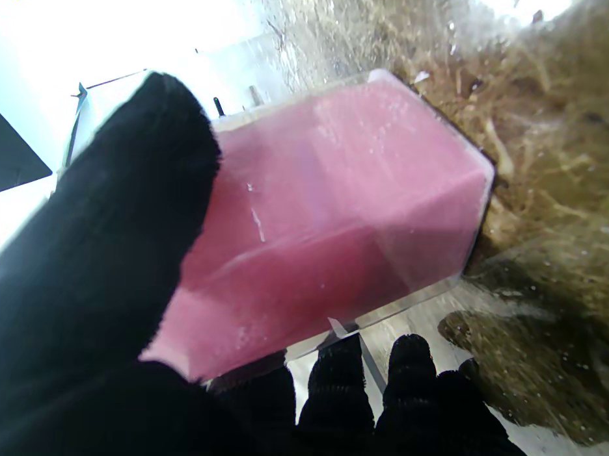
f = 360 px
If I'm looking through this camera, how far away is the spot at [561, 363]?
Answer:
9.1 cm.
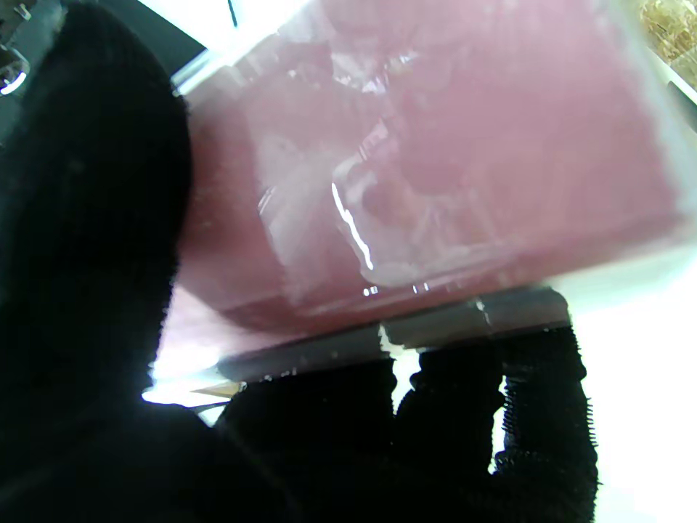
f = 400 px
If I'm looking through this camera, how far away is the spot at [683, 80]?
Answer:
44.6 cm.
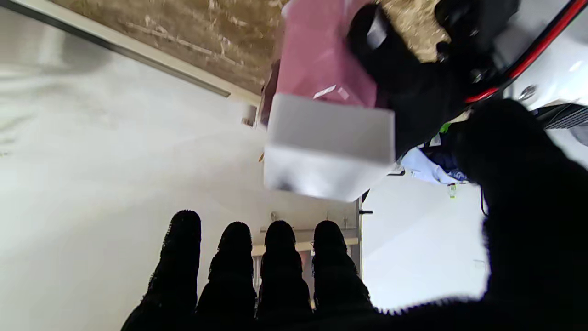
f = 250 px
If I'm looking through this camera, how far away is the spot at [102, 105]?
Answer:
52.0 cm.
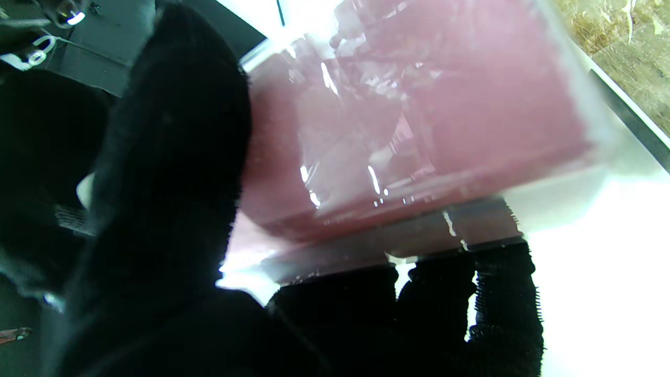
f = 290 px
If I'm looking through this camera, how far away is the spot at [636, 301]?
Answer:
39.7 cm.
